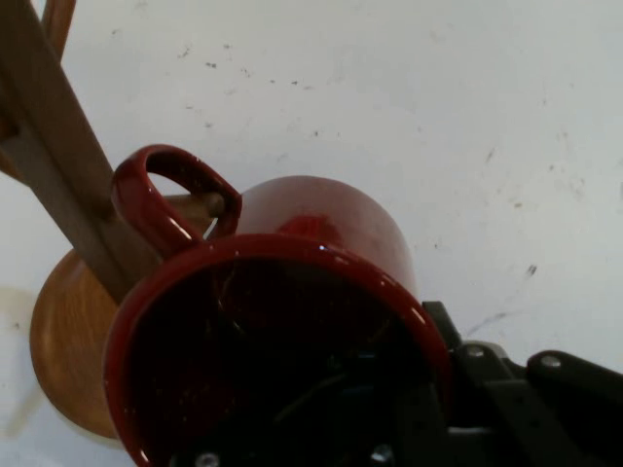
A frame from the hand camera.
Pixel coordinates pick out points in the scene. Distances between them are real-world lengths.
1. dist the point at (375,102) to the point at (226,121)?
roughly 115 millimetres
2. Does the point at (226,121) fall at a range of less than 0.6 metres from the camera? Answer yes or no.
Yes
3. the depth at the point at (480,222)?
Roughly 400 millimetres.
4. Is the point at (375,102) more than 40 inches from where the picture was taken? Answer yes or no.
No
